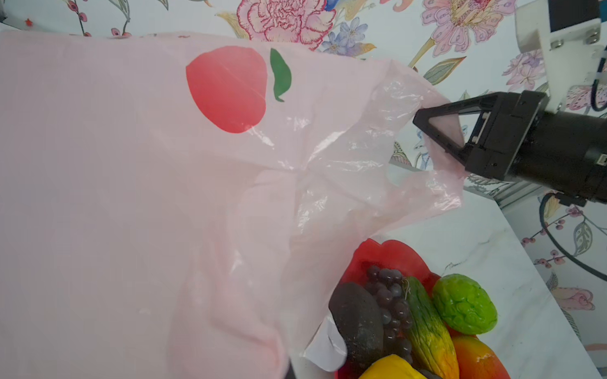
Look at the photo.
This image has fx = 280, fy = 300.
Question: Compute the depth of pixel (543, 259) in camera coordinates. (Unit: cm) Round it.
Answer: Maybe 78 cm.

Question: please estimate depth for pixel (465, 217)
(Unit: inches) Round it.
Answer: About 27 in.

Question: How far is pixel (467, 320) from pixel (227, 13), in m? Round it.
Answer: Straight line: 0.53 m.

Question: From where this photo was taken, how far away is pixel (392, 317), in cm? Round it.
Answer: 36 cm from the camera.

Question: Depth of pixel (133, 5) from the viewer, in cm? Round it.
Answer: I'd estimate 40 cm.

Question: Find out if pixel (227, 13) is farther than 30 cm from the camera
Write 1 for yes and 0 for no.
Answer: 1

